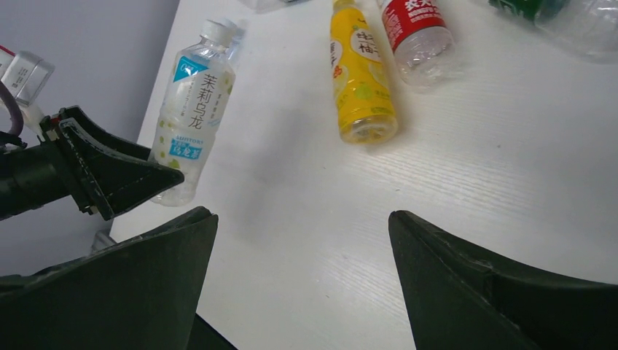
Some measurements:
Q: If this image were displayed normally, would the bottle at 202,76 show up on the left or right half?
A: left
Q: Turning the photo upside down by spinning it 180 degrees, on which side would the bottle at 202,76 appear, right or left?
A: right
